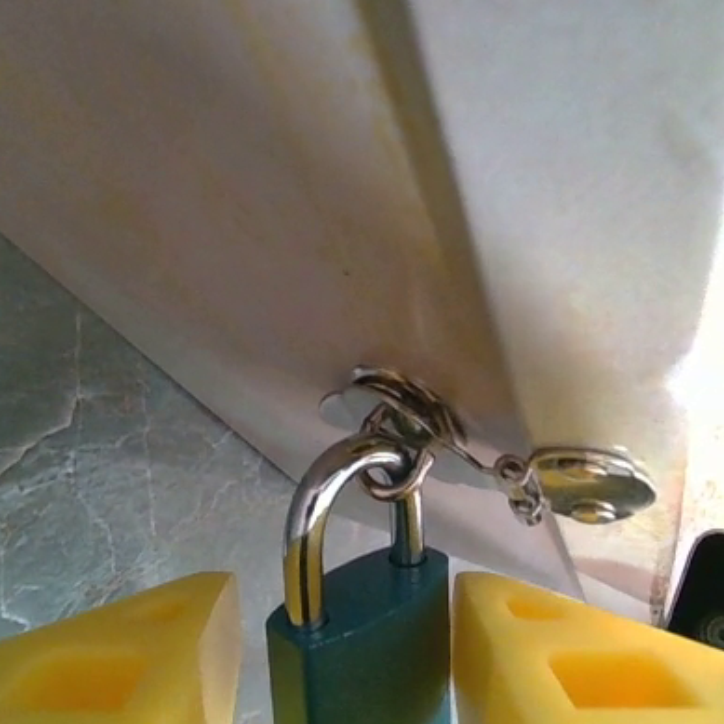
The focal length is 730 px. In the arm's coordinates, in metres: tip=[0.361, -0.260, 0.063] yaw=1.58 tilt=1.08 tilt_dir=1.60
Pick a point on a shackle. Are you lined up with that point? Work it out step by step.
Shackle: pixel (367, 451)
Where the gripper would land if lowered vertically: (344, 607)
Error right in the picture ≈ 0.001 m
Error up in the picture ≈ 0.023 m
Picture right, in the arm's axes = (cos(yaw), sin(yaw)) = (cos(1.58), sin(1.58)) = (-0.009, 1.000)
Picture up, in the arm's axes = (-sin(yaw), cos(yaw)) = (-1.000, -0.009)
Move = error right × picture right + error up × picture up = 0.001 × (-0.009, 1.000) + 0.023 × (-1.000, -0.009) = (-0.023, 0.001) m
New position = tip + move = (0.361, -0.260) + (-0.023, 0.001) = (0.338, -0.259) m
Distance to move = √((-0.023)² + 0.001²) = 0.023 m
Lined up (within 0.02 m)? 0.023 ≥ 0.02, so no
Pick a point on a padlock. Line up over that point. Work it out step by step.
Padlock: pixel (358, 641)
Where the gripper would land if lowered vertically: (344, 607)
Error right in the picture ≈ -0.009 m
Error up in the picture ≈ 0.005 m (as if seen from straight overhead; perspective puts the point's pixel below the landing spot)
Picture right, in the arm's axes = (cos(yaw), sin(yaw)) = (cos(1.58), sin(1.58)) = (-0.009, 1.000)
Picture up, in the arm's axes = (-sin(yaw), cos(yaw)) = (-1.000, -0.009)
Move = error right × picture right + error up × picture up = -0.009 × (-0.009, 1.000) + 0.005 × (-1.000, -0.009) = (-0.005, -0.009) m
New position = tip + move = (0.361, -0.260) + (-0.005, -0.009) = (0.356, -0.269) m
Distance to move = √((-0.005)² + (-0.009)²) = 0.010 m
Lined up before moving (within 0.02 m)? 0.010 < 0.02, so yes
